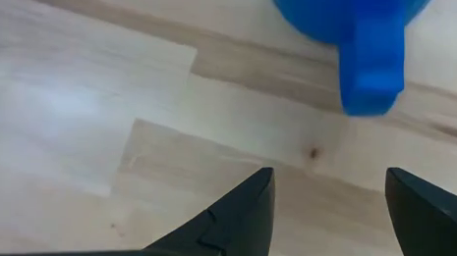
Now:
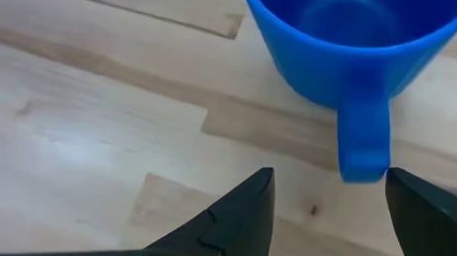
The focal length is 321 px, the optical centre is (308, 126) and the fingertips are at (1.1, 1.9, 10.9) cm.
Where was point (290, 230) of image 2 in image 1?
[291, 177]
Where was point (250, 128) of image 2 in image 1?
[244, 68]
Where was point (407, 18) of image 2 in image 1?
out of view
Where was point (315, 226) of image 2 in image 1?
[316, 169]
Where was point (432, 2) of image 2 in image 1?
out of view
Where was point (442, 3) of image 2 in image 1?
out of view
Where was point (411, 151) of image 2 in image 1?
[416, 92]
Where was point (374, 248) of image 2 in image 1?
[377, 190]
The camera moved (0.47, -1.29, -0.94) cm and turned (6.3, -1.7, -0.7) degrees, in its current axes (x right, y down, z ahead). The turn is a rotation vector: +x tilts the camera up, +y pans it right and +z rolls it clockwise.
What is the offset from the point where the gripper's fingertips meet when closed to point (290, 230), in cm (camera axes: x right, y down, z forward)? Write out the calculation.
In image 1: (291, 177)
Lens distortion: small, but there's too little parallax to triangulate reliably
Depth by eye ~ 16.8 cm
Right of the camera = (x - centre x) * depth / focal length = (290 - 308) * 16.8 / 321 = -0.9 cm
Down from the camera = (y - centre y) * depth / focal length = (230 - 126) * 16.8 / 321 = 5.4 cm
Offset = (right, down, depth) - fingertips = (-0.9, 5.4, 16.8) - (1.1, 1.9, 10.9) = (-2.0, 3.5, 5.9) cm
If I closed now, would that point be between the fingertips? no
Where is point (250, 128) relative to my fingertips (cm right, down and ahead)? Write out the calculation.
In image 1: (244, 68)
Lens distortion: small
With the camera's turn undone = (244, 68) rotated by (-6.3, 1.7, 0.7) degrees = (255, 103)
Disparity in y = 103 - 128 = -25 px
Pixels from centre = 103 - 126 = -23 px
Depth = (focal length * move down - pixels from centre * move ahead) / disparity = (321 * (-1.29) - (-23) * (-0.94)) / (-25) = (-414.09 - 21.62) / (-25) = -435.71 / (-25) = 17.4 cm
Right of the camera = (x - centre x) * depth / focal length = (250 - 308) * 17.4 / 321 = -3.1 cm
Down from the camera = (y - centre y) * depth / focal length = (128 - 126) * 17.4 / 321 = 0.1 cm
Offset = (right, down, depth) - fingertips = (-3.1, 0.1, 17.4) - (1.1, 1.9, 10.9) = (-4.2, -1.8, 6.5) cm
If I closed now, would that point be between the fingertips? no
